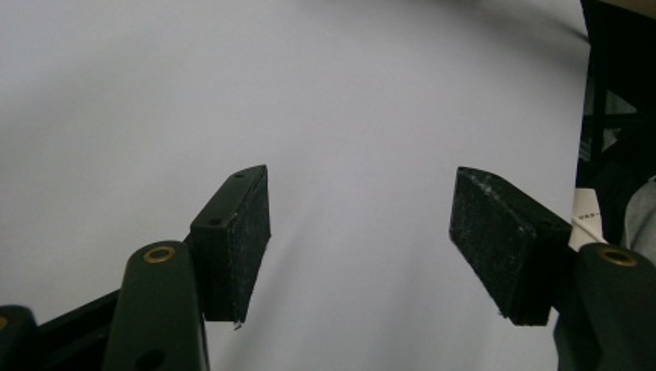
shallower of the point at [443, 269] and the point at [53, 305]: The point at [53, 305]
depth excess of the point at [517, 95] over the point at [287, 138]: 71 millimeters
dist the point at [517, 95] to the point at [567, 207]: 96 millimeters
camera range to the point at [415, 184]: 209 millimeters
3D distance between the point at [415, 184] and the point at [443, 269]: 53 millimeters
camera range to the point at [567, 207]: 237 millimeters
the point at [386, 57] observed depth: 245 millimeters
